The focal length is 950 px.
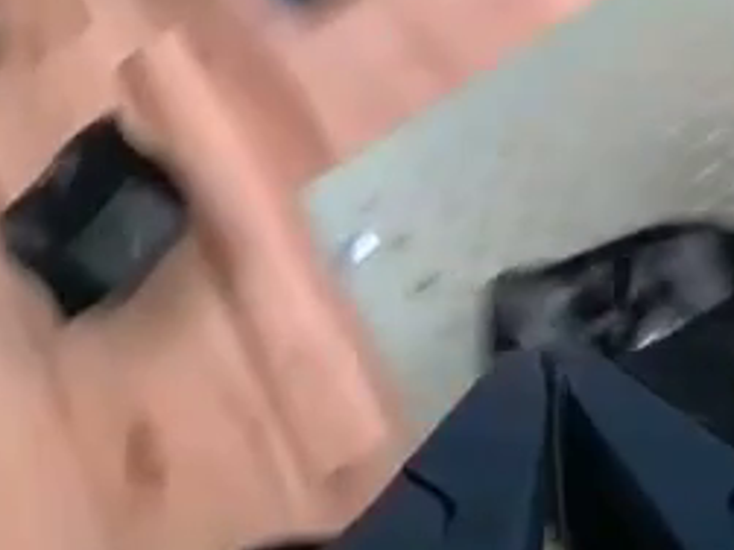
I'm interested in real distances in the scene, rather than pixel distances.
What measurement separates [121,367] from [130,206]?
0.268ft

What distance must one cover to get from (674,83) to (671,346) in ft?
0.278

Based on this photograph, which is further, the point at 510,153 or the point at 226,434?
the point at 226,434

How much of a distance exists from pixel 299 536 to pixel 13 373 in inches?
7.37

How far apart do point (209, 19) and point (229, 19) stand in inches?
0.54

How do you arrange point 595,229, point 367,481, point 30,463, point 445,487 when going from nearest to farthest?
point 445,487, point 595,229, point 367,481, point 30,463

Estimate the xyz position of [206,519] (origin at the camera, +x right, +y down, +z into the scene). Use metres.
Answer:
(-0.069, 0.108, 0.437)

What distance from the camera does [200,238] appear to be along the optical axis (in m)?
0.493

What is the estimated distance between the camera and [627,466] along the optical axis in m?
0.074

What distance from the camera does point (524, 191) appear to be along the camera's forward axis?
0.854 feet

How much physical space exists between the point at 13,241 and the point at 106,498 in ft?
0.449

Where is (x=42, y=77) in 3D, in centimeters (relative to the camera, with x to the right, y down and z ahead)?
(-19.0, -11.8, 57.9)

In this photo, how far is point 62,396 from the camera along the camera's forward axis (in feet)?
1.610

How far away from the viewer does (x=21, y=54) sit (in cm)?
59.3

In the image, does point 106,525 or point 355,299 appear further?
point 106,525

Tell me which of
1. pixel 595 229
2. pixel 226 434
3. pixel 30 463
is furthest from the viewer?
pixel 30 463

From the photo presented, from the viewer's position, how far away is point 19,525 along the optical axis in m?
0.474

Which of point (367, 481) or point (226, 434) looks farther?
point (226, 434)

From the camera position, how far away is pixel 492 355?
0.245 meters

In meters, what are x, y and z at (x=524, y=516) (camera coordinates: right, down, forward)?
(0.011, 0.017, 0.068)

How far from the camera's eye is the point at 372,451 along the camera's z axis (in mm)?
417

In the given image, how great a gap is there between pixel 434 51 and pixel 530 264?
253 millimetres

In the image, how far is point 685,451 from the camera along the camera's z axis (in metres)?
0.076
